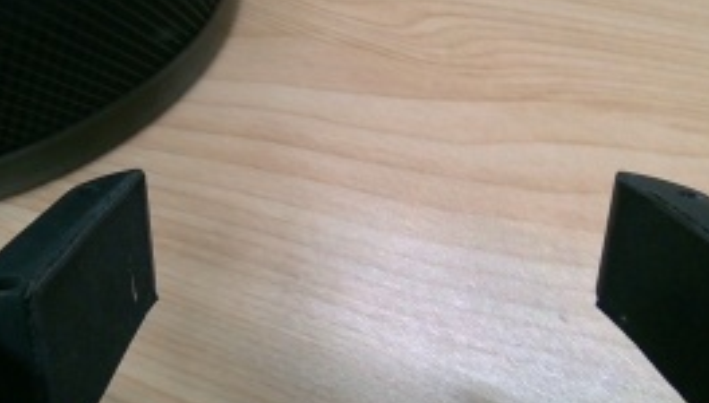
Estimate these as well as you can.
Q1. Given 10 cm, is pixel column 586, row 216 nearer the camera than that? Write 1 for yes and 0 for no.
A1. 0

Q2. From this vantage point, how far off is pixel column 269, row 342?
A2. 13.0 cm

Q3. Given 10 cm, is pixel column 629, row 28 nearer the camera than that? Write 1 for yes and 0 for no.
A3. 0

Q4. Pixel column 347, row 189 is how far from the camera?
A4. 15.3 cm

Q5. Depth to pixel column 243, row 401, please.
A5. 12.2 cm

